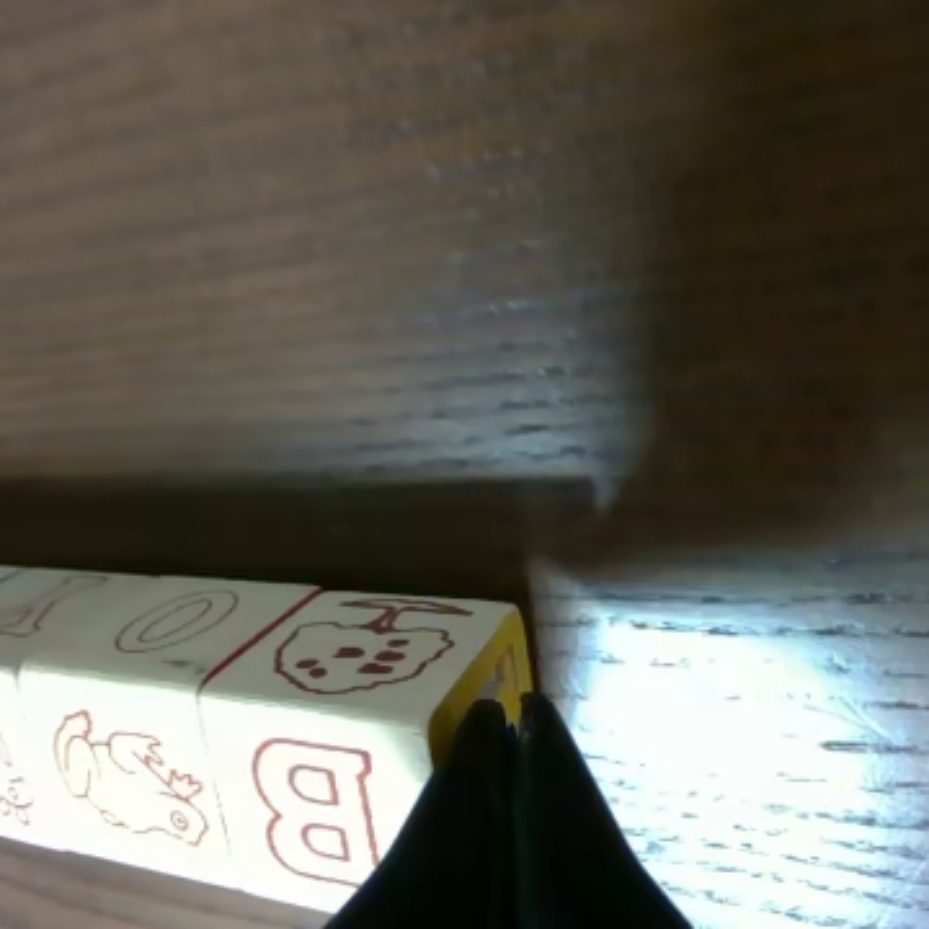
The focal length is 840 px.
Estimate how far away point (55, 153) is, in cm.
11.9
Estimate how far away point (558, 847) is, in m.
0.06
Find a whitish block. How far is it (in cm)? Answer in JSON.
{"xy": [109, 685], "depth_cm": 10.0}
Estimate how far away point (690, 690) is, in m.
0.11
